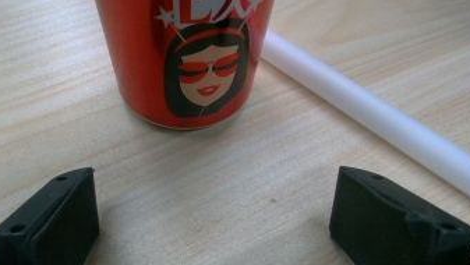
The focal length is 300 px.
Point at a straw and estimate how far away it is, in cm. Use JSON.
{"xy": [378, 116], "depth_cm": 12.2}
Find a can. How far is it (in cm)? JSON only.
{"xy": [187, 60], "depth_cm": 8.9}
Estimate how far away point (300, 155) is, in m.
0.118
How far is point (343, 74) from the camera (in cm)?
13.8
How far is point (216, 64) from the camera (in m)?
0.092
